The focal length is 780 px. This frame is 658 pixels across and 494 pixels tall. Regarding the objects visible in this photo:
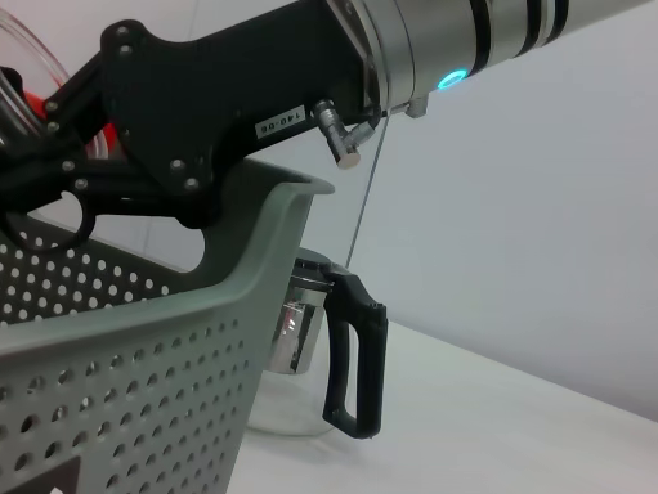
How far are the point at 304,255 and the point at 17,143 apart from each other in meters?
0.272

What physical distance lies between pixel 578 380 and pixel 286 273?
0.651m

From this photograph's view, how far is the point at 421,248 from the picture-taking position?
94.1cm

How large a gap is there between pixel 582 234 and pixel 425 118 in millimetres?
221

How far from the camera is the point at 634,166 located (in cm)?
84.2

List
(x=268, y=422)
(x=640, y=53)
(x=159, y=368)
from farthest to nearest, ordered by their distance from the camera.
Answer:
1. (x=640, y=53)
2. (x=268, y=422)
3. (x=159, y=368)

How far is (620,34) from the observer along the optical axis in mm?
839

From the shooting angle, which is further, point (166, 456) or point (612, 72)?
point (612, 72)

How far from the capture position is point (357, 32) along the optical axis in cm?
31.5

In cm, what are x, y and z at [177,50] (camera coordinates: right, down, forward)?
(-6.0, -7.8, 31.3)

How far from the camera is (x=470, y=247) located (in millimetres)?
918

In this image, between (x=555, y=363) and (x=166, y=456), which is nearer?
(x=166, y=456)

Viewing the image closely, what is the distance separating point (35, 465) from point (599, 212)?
762 mm

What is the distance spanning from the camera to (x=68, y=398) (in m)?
0.200

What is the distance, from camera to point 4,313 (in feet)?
1.364

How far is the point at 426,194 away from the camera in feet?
3.064

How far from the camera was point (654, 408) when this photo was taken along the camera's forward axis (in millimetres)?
850

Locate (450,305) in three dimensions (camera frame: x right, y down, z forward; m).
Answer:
(0.143, 0.070, 0.933)

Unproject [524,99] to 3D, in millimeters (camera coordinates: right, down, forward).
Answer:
(215, -162, 882)

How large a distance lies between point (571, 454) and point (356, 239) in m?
0.400

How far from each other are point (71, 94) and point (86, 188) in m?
0.041

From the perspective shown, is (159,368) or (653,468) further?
(653,468)

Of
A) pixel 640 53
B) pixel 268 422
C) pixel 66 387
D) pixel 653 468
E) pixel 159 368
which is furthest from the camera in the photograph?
pixel 640 53
